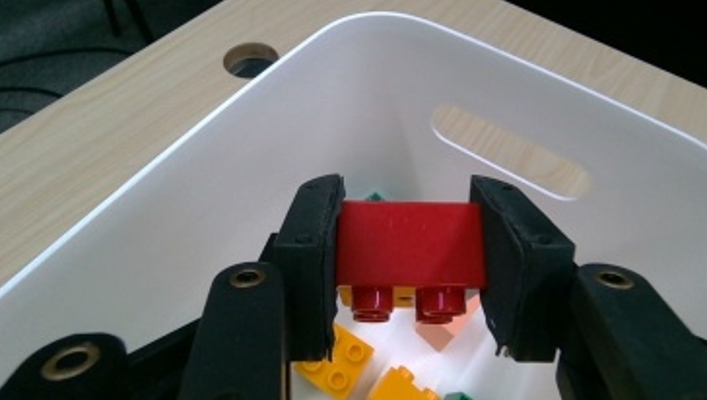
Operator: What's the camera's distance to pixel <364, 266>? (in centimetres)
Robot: ~9.4 centimetres.
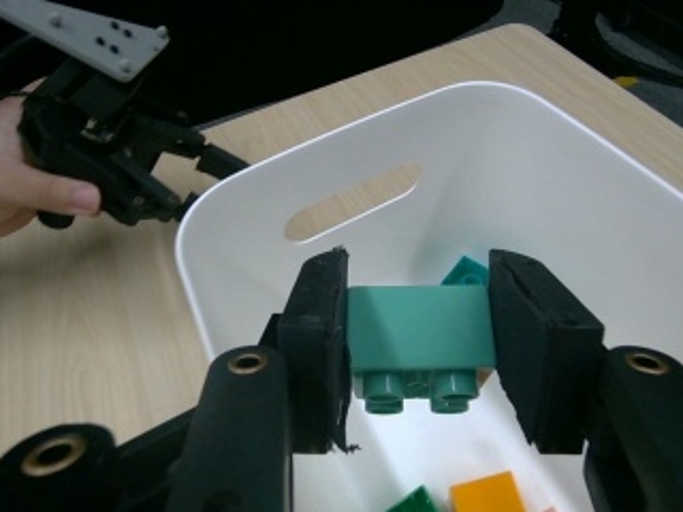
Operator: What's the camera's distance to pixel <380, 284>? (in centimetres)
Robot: ~31.6 centimetres.
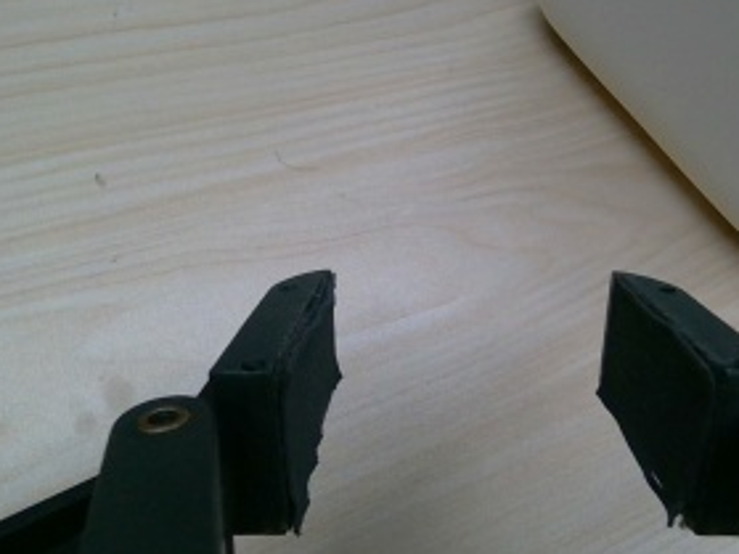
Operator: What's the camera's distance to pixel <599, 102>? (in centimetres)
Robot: ~20.3 centimetres.
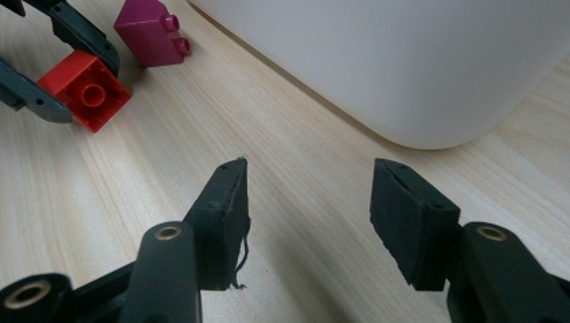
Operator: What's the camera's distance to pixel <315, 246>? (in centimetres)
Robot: ~12.1 centimetres.
